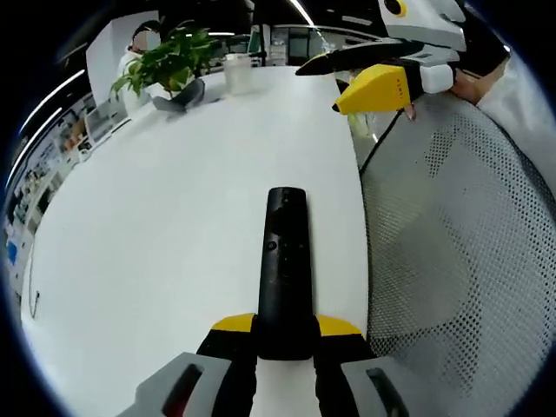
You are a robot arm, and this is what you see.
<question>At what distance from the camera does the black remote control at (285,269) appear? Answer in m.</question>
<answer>Approximately 0.135m.</answer>
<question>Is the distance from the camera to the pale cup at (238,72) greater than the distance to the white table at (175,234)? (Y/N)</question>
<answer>Y</answer>
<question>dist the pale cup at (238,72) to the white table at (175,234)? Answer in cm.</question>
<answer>It comes to 48.7cm.</answer>
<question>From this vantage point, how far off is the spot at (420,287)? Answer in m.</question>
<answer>It's about 0.118m away.</answer>
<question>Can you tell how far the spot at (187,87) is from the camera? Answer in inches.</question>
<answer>15.7in, roughly.</answer>
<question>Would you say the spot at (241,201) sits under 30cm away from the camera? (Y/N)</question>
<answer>Y</answer>
